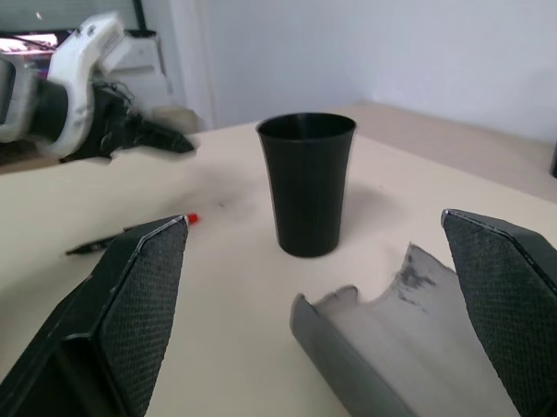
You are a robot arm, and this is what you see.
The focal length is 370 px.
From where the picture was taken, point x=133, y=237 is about seven centimetres away.
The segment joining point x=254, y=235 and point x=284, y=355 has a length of fifteen centimetres.
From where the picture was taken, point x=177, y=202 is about forty-three centimetres away.
